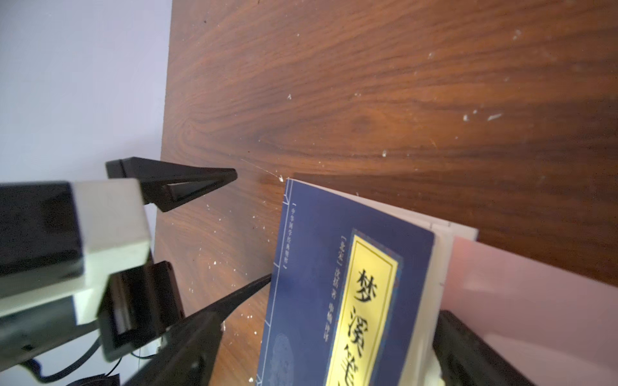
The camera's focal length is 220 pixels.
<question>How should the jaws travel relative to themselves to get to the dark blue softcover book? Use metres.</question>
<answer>0.020 to the right, then 0.005 up, then 0.030 forward</answer>
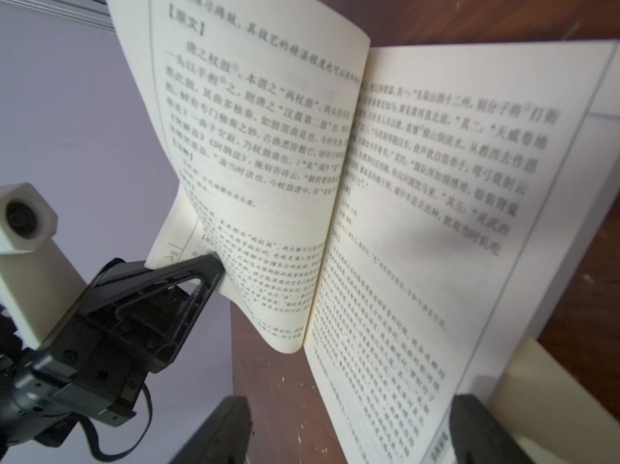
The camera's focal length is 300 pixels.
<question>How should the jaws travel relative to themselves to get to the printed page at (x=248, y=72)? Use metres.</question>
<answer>0.033 to the left, then 0.089 up, then 0.060 forward</answer>
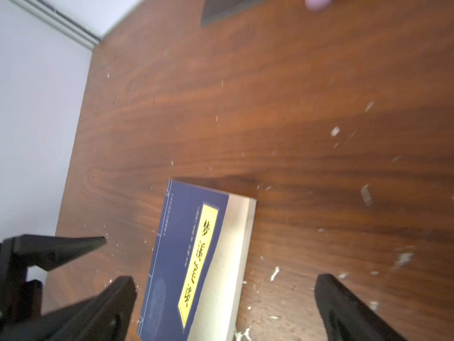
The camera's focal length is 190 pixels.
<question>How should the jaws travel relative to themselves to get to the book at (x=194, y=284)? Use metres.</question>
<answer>0.024 to the left, then 0.105 down, then 0.070 forward</answer>
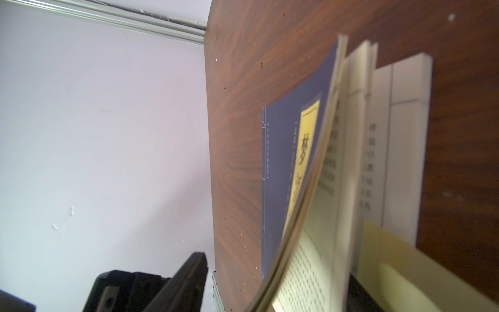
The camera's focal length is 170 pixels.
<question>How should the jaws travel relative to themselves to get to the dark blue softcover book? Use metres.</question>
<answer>0.028 to the right, then 0.027 up, then 0.073 forward</answer>
